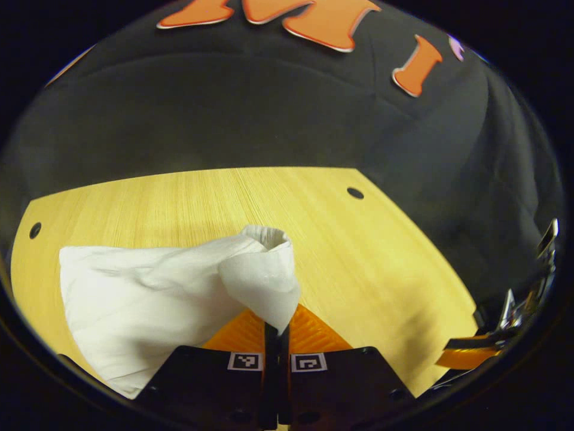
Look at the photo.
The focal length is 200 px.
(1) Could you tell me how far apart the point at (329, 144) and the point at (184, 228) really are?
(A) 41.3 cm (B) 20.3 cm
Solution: (A)
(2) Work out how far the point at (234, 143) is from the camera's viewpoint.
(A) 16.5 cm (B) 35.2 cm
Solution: (B)
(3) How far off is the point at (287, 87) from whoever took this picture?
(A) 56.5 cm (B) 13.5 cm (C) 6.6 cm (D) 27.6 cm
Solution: (D)
